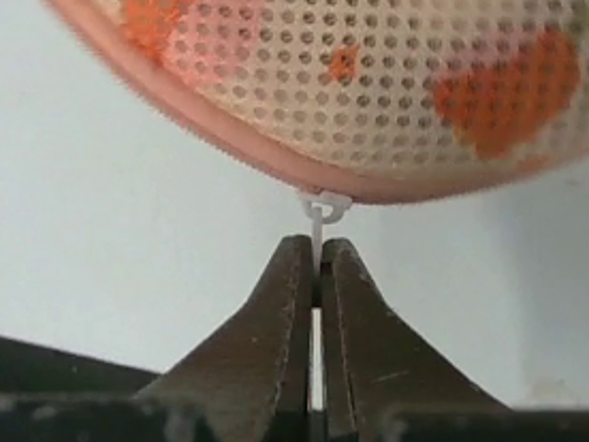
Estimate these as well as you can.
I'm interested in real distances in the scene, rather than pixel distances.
The vector from the spot at pixel column 380, row 267 to the spot at pixel column 37, row 282 has a length of 15 centimetres.
In this image, the depth of the spot at pixel column 26, row 355 is roughly 33 centimetres.
The distance between the lens and the spot at pixel column 154, row 141 is 27 centimetres.
Of the spot at pixel column 75, row 263 and the spot at pixel column 380, row 267, the one in front from the camera's view is the spot at pixel column 380, row 267.
In camera coordinates, the spot at pixel column 37, row 282 has a depth of 31 centimetres.
The scene depth at the spot at pixel column 466, row 342 is 22 centimetres.
From where the picture was taken, the spot at pixel column 532, row 357 is about 21 centimetres away.
